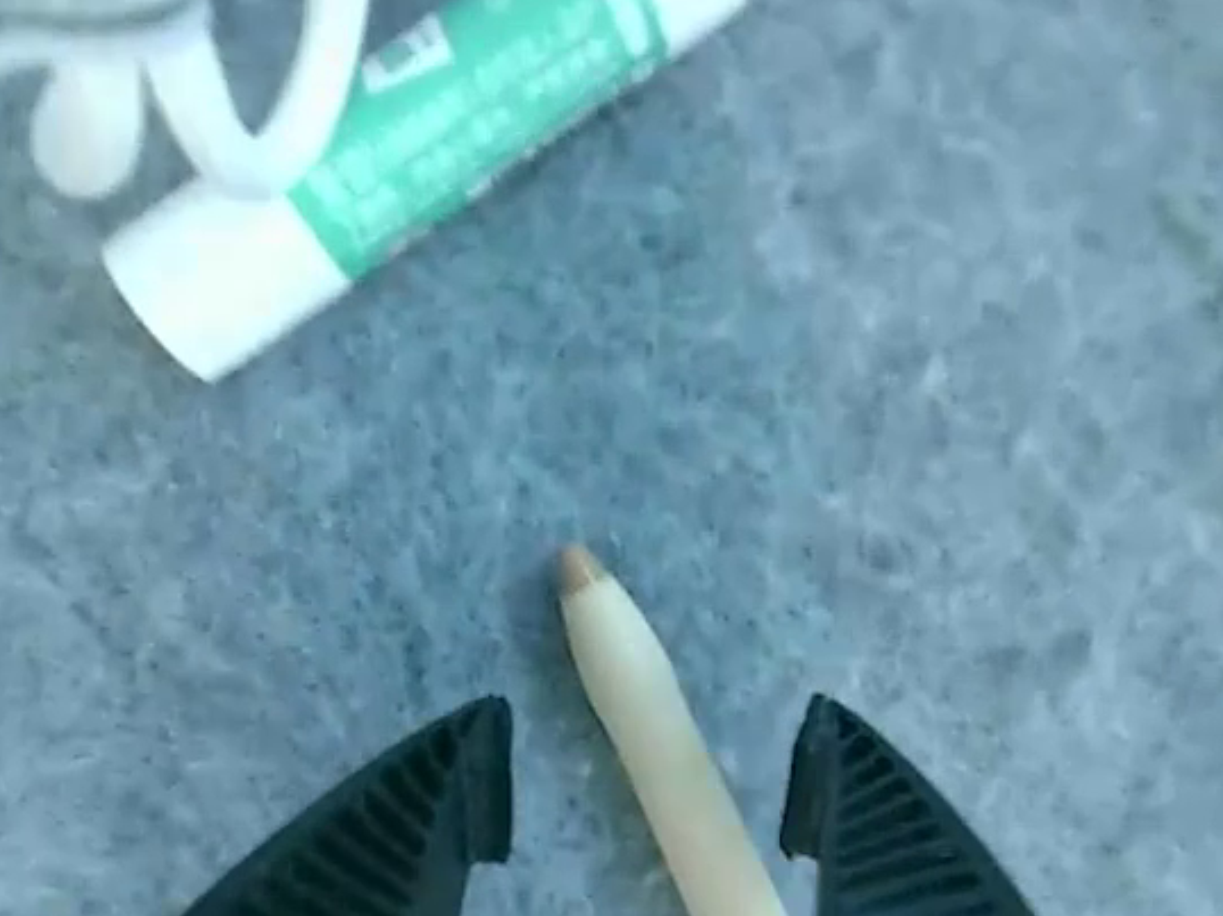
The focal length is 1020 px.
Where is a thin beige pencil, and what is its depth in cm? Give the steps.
Location: (671, 773)
Opposite edges: (649, 826), (725, 791)
Size in pixels = sqrt((725 - 649)**2 + (826 - 791)**2) = 84 px
True size ~ 1.0 cm
Depth = focal length * true size / size in pixels = 1020 * 1.0 / 84 = 12.1 cm
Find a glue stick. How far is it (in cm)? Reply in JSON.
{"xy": [428, 160], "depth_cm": 11.4}
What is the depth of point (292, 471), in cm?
13.0
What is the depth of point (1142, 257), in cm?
13.1
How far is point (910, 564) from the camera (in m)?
0.13
